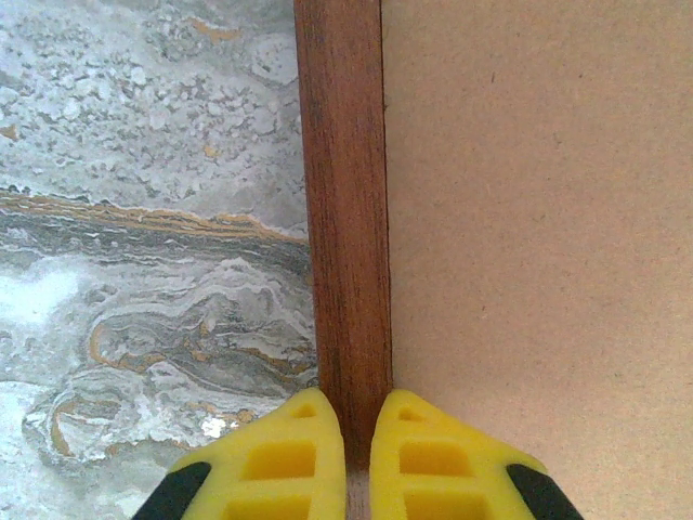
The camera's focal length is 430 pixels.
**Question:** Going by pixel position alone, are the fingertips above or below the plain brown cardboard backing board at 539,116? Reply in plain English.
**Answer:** In the 2D image, the fingertips are below the plain brown cardboard backing board at 539,116.

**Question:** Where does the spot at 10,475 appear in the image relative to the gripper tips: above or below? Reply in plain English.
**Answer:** The spot at 10,475 appears below the gripper tips in the image.

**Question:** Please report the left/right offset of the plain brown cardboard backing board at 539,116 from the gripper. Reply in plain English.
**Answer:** 3.9 centimeters to the right.

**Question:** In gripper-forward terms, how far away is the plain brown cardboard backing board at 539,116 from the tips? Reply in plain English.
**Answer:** The plain brown cardboard backing board at 539,116 is 2.6 centimeters ahead.

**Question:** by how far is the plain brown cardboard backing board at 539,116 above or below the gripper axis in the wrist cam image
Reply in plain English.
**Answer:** That's 6.1 centimeters up, gripper frame.

